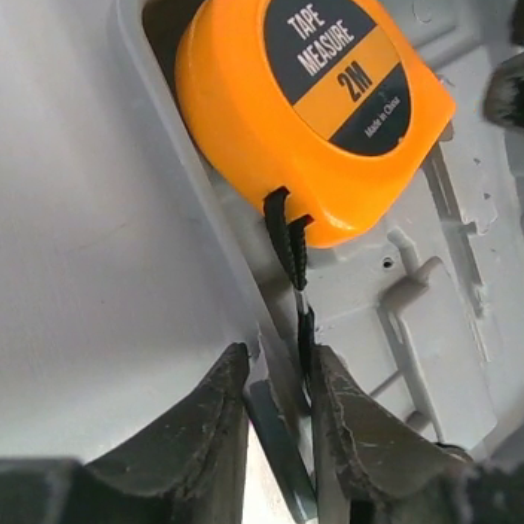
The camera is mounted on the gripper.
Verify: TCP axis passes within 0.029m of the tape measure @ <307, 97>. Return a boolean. false
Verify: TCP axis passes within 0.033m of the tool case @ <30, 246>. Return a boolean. false
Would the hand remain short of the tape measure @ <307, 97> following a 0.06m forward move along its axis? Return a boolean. false
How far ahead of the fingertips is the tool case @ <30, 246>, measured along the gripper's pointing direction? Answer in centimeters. 0.8
